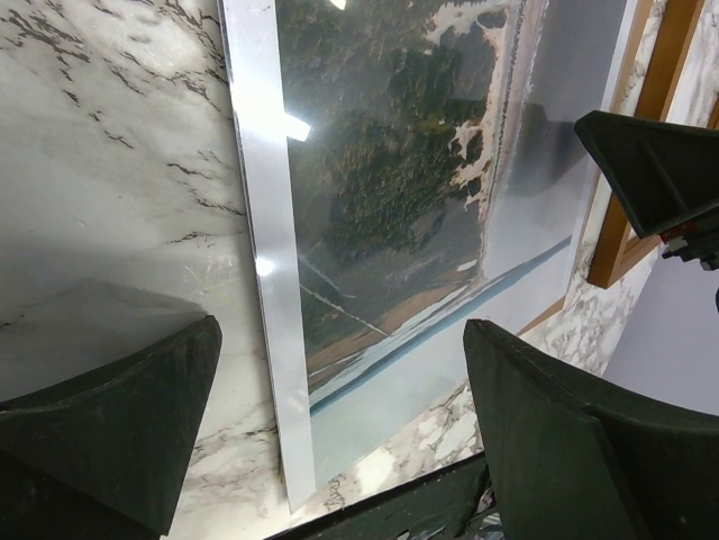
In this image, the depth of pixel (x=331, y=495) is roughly 25.0 cm.
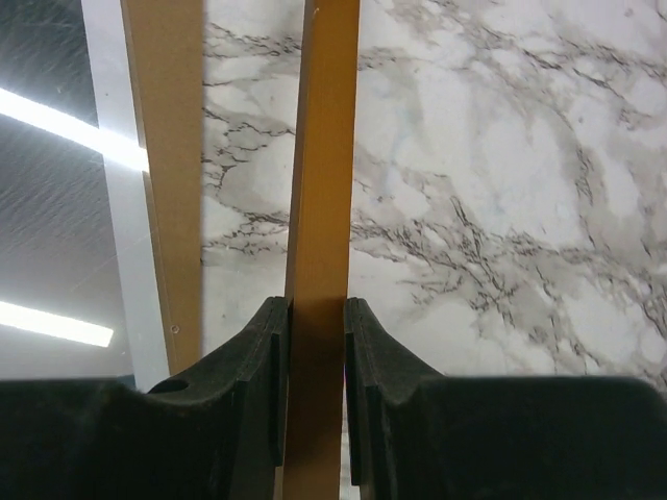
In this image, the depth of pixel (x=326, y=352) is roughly 12.9 cm.
